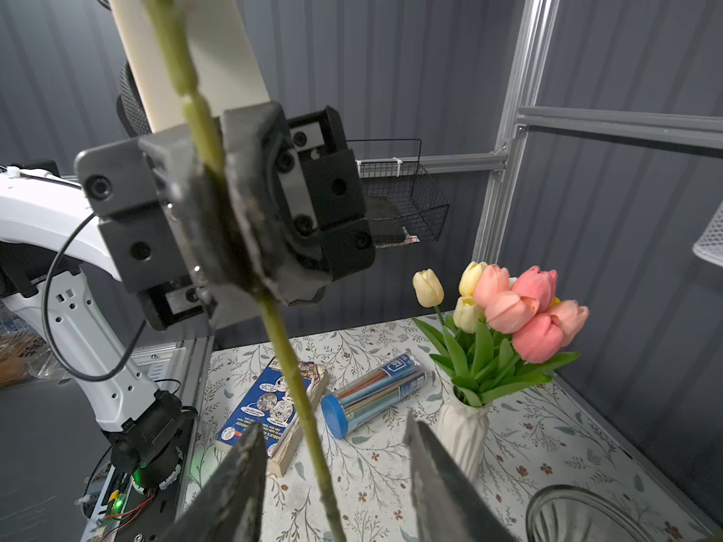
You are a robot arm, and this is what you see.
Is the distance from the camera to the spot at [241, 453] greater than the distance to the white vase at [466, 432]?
no
